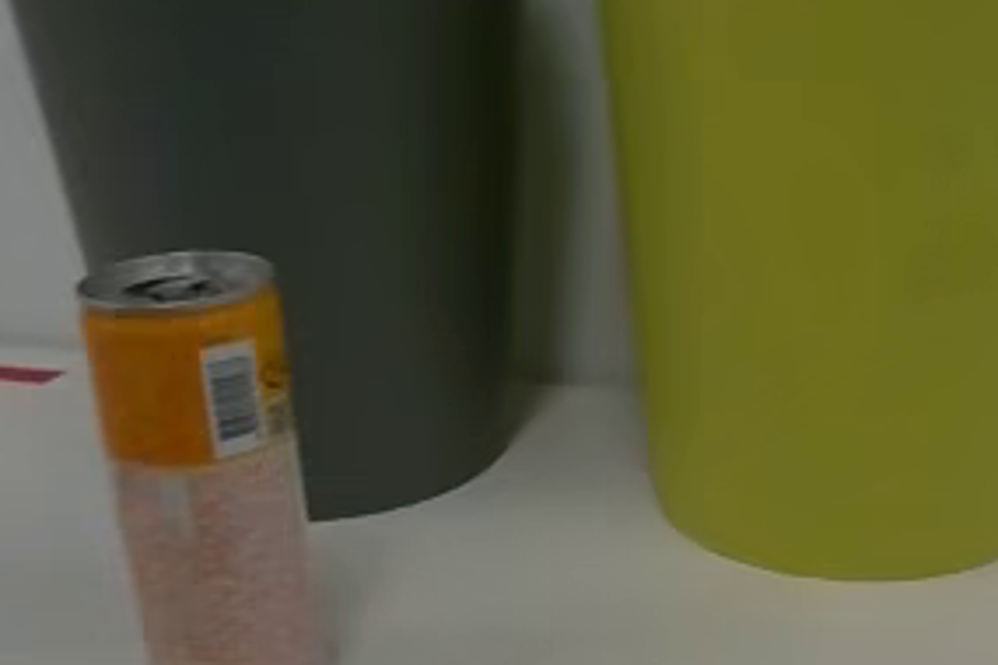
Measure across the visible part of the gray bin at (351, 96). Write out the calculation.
True size ~ 16.7 cm
Edge pixels: (70, 207), (515, 198)
Size in the image = sqrt((515 - 70)**2 + (207 - 198)**2) = 445 px
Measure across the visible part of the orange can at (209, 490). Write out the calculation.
True size ~ 4.9 cm
Edge pixels: (118, 504), (298, 478)
Size in the image = sqrt((298 - 118)**2 + (504 - 478)**2) = 182 px
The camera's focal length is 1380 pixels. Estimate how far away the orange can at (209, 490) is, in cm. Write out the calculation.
Distance = focal length * true size / size in the image = 1380 * 4.9 / 182 = 37.2 cm
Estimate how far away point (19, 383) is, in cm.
69.4
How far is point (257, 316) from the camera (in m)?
0.367
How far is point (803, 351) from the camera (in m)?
0.452
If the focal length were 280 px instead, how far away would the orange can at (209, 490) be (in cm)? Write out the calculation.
Distance = focal length * true size / size in the image = 280 * 4.9 / 182 = 7.5 cm
